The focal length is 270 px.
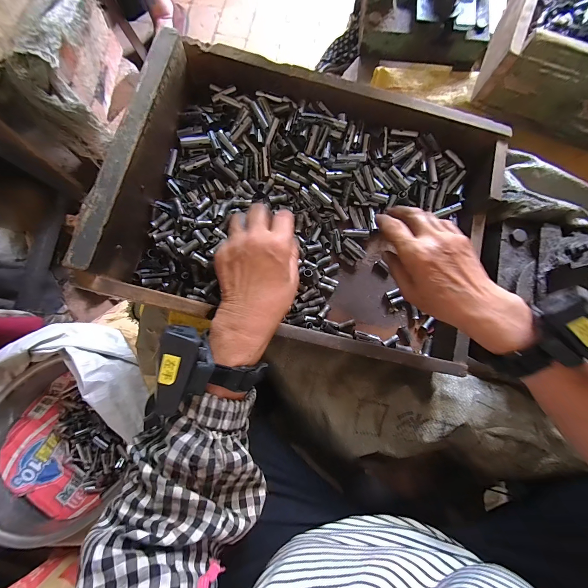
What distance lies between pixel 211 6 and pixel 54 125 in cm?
79.9

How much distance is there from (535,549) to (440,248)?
19.89 inches

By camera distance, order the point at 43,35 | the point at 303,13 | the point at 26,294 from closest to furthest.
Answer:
the point at 43,35 → the point at 26,294 → the point at 303,13

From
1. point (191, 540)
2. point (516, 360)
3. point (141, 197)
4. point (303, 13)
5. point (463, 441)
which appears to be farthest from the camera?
point (303, 13)

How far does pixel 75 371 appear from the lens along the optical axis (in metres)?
0.483

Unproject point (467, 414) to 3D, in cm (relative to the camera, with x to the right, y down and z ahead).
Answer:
(23.1, 16.0, 36.0)

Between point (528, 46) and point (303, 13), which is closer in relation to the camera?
point (528, 46)

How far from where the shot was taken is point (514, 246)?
389 millimetres

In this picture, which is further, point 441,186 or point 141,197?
point 441,186

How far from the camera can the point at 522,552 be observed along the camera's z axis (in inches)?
16.27

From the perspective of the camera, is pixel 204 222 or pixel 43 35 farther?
pixel 43 35

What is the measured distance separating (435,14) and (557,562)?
2.835ft

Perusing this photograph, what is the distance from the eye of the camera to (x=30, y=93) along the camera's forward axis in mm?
538

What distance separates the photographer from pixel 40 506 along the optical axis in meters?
0.487

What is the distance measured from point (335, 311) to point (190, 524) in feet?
0.907

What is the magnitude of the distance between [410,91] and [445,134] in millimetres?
125

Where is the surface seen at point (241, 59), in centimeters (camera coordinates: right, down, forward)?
(-6.6, -29.7, 34.3)

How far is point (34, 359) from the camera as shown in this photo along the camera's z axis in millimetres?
525

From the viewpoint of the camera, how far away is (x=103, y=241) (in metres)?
0.279

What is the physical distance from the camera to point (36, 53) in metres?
0.501

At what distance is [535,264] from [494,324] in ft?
0.675

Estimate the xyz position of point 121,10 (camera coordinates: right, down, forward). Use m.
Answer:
(-0.501, -0.824, 0.787)

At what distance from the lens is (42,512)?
482mm
